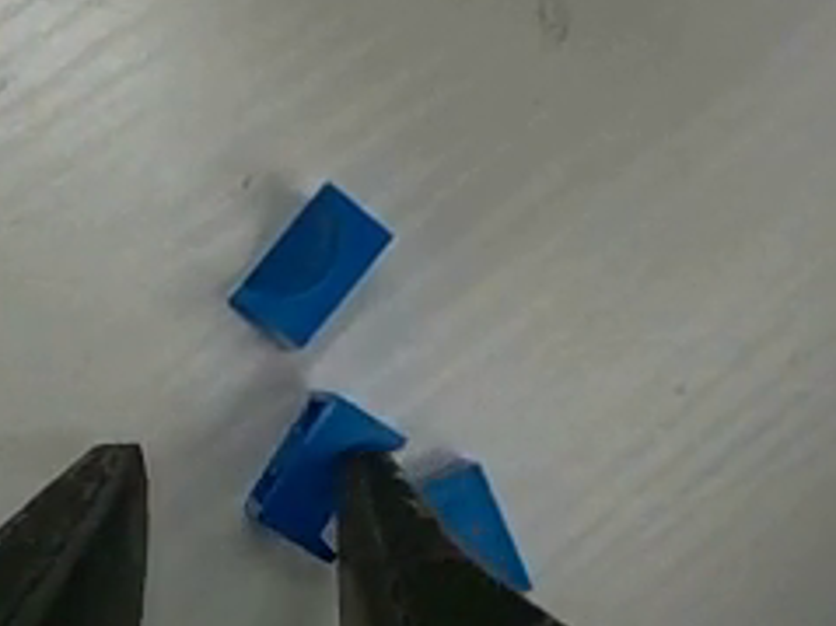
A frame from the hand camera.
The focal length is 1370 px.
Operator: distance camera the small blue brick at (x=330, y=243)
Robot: About 0.153 metres.
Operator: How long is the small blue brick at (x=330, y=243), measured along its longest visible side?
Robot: About 0.018 metres.
